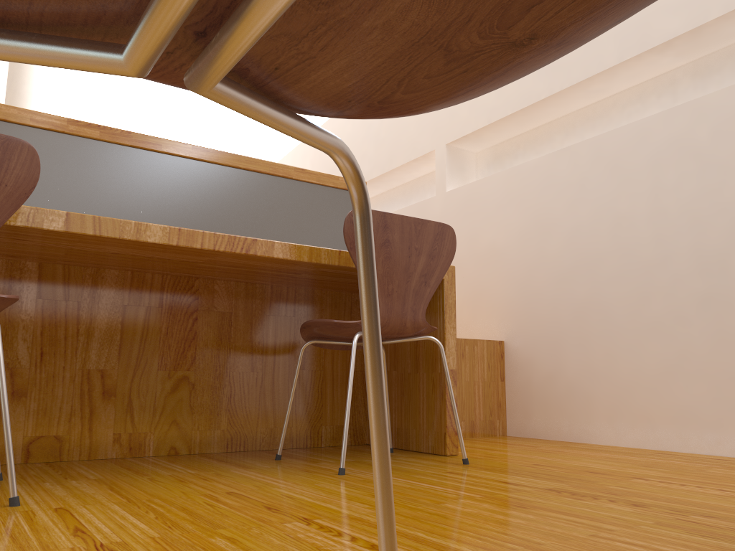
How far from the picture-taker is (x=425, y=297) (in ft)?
5.98

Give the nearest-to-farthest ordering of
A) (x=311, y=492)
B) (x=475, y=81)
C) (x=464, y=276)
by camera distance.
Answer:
(x=475, y=81)
(x=311, y=492)
(x=464, y=276)

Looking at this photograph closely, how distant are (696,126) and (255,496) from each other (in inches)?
75.4

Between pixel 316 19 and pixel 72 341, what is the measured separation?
183cm

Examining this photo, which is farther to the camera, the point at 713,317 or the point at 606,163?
the point at 606,163

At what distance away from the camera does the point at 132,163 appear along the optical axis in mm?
2054

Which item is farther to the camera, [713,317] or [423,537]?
[713,317]

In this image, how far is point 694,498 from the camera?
1.26 meters

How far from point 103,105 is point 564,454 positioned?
6432mm

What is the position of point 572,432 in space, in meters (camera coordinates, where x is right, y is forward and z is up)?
(0.81, 2.51, -0.62)

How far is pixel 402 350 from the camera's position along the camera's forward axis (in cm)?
222

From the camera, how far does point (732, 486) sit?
4.64ft

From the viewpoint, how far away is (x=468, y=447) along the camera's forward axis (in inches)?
89.4

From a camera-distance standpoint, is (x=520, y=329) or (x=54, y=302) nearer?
(x=54, y=302)

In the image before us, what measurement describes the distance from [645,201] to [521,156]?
0.94m

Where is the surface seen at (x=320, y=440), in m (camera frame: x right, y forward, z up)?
(-0.17, 2.24, -0.58)

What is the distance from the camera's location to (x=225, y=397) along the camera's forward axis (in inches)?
81.6

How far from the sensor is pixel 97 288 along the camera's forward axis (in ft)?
6.23

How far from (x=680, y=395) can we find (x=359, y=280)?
2.09m

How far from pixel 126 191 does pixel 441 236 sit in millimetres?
1011

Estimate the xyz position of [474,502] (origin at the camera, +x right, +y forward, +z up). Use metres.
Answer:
(0.20, 1.20, -0.43)

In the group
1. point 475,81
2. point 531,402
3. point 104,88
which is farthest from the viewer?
point 104,88

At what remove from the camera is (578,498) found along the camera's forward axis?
126 centimetres
